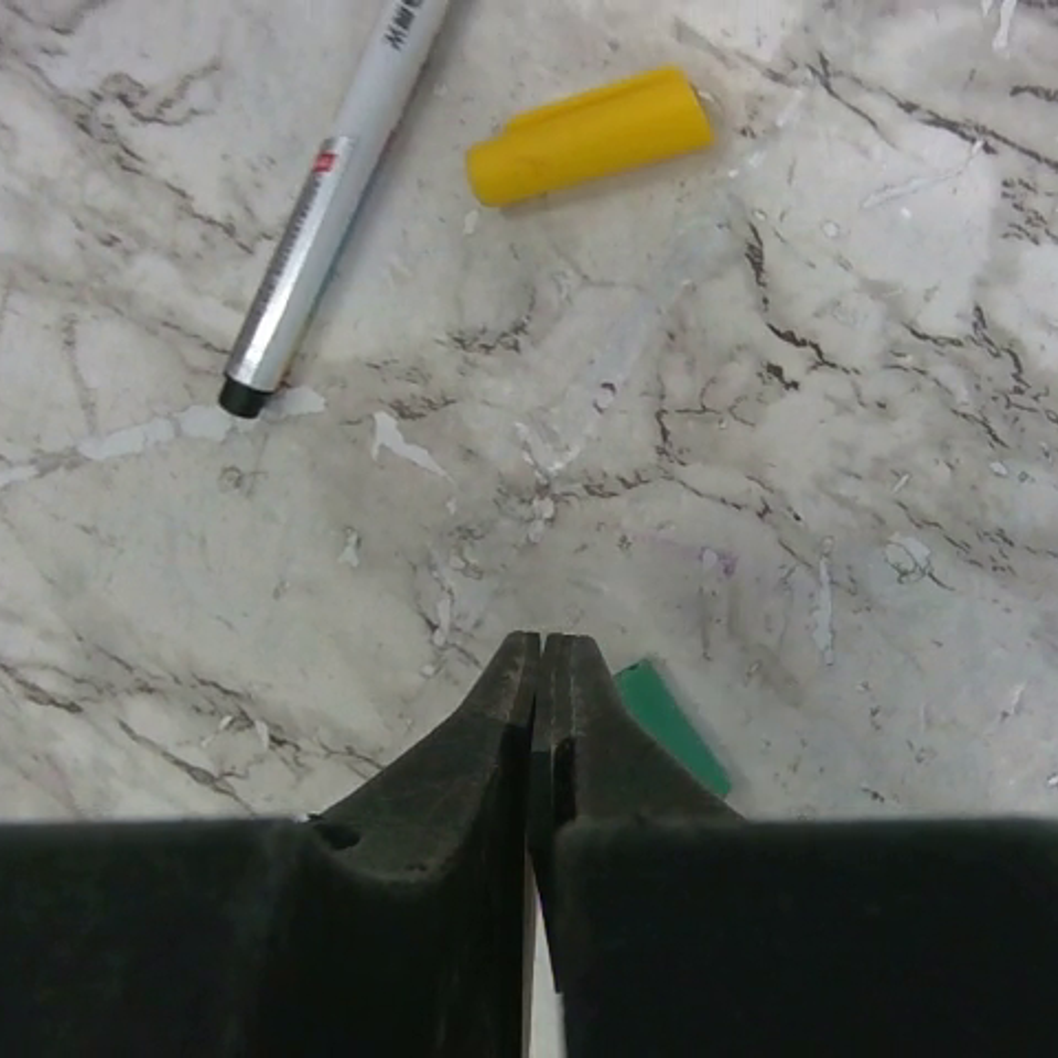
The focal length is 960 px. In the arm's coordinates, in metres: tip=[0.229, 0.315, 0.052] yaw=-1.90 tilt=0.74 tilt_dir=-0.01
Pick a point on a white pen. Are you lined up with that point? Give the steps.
White pen: pixel (389, 71)
Spot straight below the gripper: (608, 597)
Error right in the image: about -0.038 m
Error up in the image: about 0.095 m
Image right, in the arm's axes = (cos(yaw), sin(yaw)) = (cos(-1.90), sin(-1.90)) = (-0.323, -0.946)
Image up, in the arm's axes = (-sin(yaw), cos(yaw)) = (0.946, -0.323)
Move = error right * image right + error up * image up = -0.038 * (-0.323, -0.946) + 0.095 * (0.946, -0.323) = (0.102, 0.005) m
Target = tip + move = (0.229, 0.315) + (0.102, 0.005) = (0.331, 0.320) m
Distance to move = sqrt(0.102^2 + 0.005^2) = 0.102 m
Lined up (within 0.02 m)? 0.102 >= 0.02, so no
